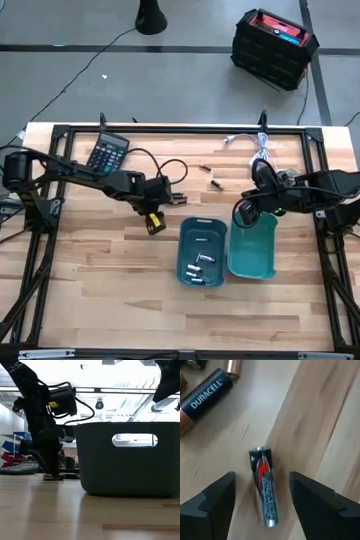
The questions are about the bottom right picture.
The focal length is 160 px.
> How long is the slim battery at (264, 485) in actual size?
4.3 cm
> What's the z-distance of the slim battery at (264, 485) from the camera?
8.6 cm
